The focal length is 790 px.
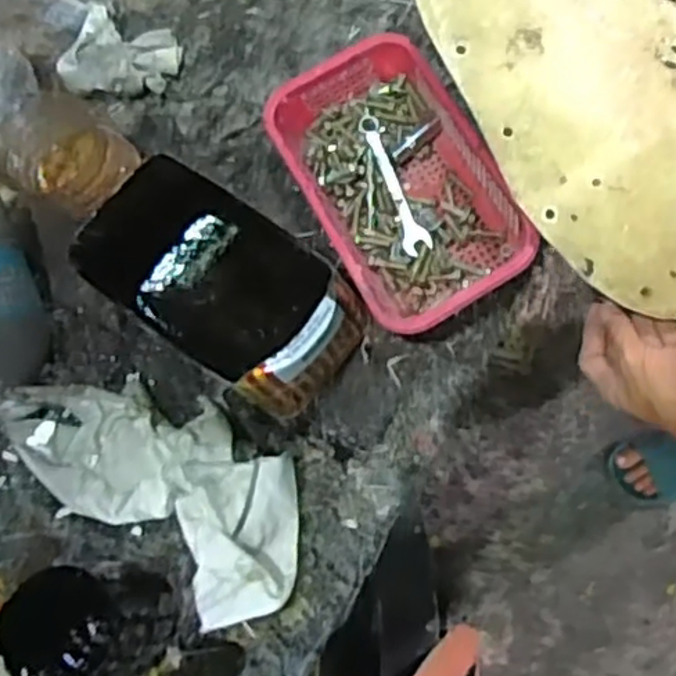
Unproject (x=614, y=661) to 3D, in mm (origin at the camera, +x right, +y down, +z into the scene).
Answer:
(451, 515, 1252)

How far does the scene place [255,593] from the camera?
0.573 meters

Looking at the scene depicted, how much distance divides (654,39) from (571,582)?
999 mm

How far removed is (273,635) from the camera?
0.615m

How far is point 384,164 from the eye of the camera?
2.040 ft

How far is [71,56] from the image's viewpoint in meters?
0.710

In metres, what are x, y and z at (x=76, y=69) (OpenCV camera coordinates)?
(-0.202, -0.225, 0.701)

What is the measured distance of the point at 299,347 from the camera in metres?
0.539

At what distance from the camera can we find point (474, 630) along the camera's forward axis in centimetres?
129.2

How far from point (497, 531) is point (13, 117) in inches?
38.71

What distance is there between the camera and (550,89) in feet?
1.698

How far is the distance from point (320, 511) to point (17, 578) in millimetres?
225

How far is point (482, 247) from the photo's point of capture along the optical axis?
1.962ft

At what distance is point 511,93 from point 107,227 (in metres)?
0.296

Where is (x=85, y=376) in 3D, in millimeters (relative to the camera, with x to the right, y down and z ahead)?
(-184, 24, 691)

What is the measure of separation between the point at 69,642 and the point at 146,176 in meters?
0.306

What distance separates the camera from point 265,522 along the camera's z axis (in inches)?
23.21
